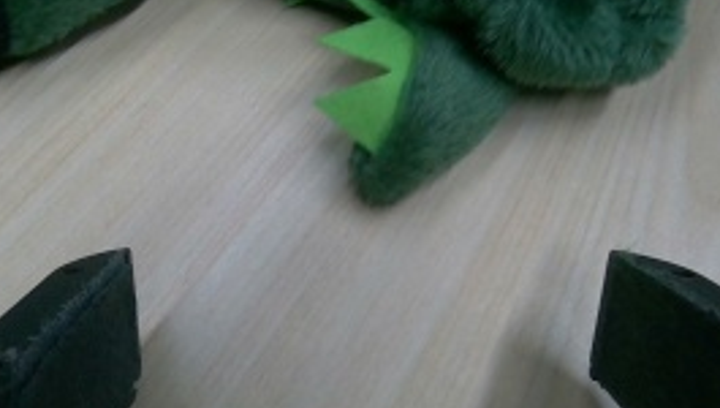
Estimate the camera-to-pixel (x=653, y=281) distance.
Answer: 77mm
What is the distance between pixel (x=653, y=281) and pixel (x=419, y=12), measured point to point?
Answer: 76mm
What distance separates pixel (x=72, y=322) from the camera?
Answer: 68mm
